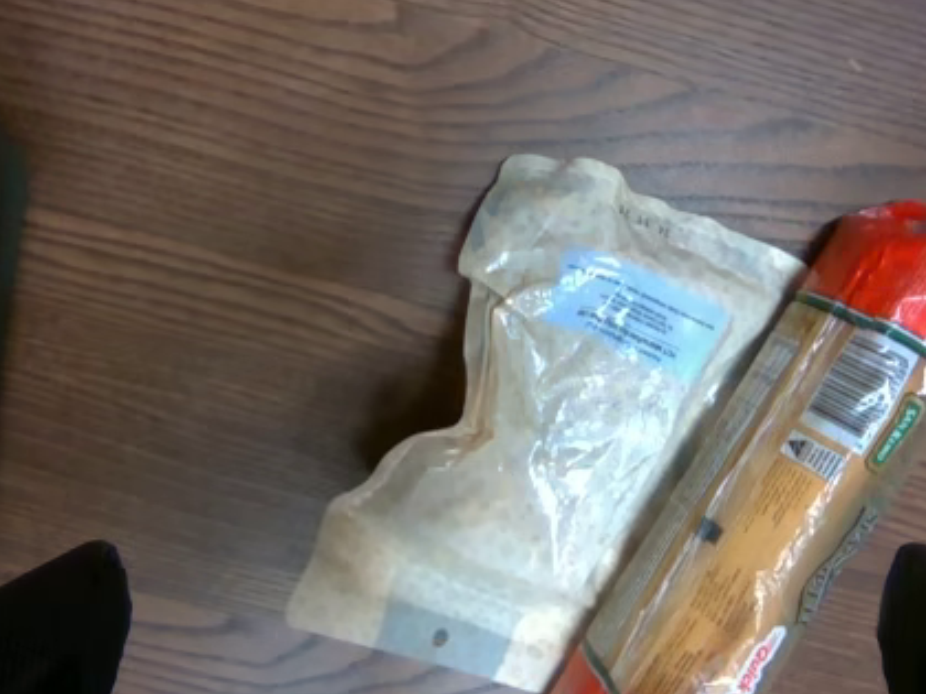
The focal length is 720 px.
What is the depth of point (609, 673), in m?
0.297
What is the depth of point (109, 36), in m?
0.303
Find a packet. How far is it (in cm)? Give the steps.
Pixel: (629, 296)
Edge pixels: (429, 659), (660, 200)
Size in pixels = √((660 − 429)² + (659 − 200)²) = 514 px
Real size ≈ 22.4 cm
Distance from the camera = focal length × real size / size in pixels = 720 × 22.4 / 514 = 31.4 cm
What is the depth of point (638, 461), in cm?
30.8
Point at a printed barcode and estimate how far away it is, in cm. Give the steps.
Pixel: (858, 393)
Edge pixels: (831, 438), (889, 342)
Size in pixels = √((889 − 831)² + (438 − 342)²) = 112 px
Real size ≈ 4.2 cm
Distance from the camera = focal length × real size / size in pixels = 720 × 4.2 / 112 = 27.0 cm
